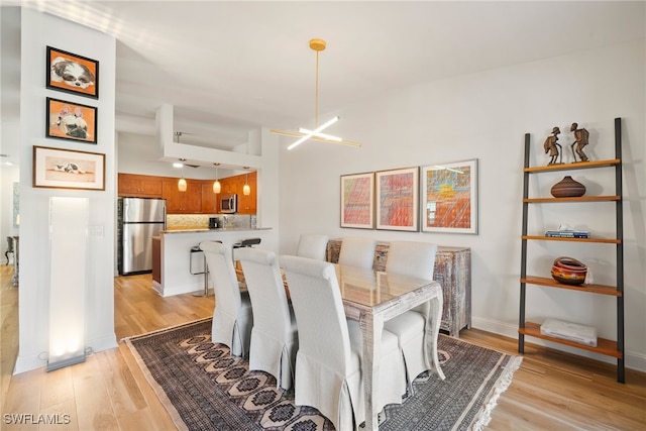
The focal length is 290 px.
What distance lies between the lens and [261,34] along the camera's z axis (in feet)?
8.51

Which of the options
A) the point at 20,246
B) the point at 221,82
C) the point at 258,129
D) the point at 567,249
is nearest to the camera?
the point at 20,246

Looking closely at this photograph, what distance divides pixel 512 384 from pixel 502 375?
0.29ft

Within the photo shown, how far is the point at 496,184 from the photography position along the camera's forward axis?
309 cm

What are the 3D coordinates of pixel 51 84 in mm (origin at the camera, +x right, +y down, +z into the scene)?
(-2234, -1081, 2395)

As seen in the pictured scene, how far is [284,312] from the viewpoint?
204 centimetres

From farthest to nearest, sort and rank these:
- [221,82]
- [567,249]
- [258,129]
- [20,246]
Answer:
[258,129], [221,82], [567,249], [20,246]

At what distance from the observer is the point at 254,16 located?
2352 mm

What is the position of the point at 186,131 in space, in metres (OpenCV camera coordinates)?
(-2.68, -1.64, 5.70)

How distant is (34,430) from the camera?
1.68 metres

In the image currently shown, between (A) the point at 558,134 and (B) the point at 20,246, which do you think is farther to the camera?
(A) the point at 558,134

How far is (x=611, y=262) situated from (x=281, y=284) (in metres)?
2.84

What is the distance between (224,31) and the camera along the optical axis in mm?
2553

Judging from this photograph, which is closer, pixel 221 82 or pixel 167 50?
pixel 167 50

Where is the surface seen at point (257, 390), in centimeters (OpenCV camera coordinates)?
(-46, 124, 207)

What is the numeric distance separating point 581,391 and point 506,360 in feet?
1.66

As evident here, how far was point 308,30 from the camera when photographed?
252 centimetres

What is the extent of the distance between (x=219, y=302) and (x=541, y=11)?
11.7 feet

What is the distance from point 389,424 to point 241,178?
5667mm

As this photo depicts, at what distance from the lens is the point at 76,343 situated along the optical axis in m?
2.41

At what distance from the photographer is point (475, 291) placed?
3.24 m

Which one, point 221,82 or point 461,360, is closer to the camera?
point 461,360

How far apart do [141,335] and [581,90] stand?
4.84 m
